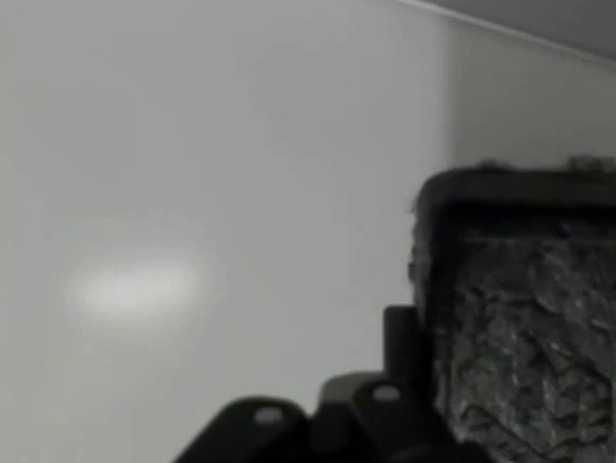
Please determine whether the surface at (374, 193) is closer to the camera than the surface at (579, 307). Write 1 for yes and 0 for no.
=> 0
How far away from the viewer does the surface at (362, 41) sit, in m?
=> 0.249 meters
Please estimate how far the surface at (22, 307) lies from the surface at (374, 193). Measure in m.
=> 0.137 meters
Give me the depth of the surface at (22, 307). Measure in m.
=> 0.288 meters
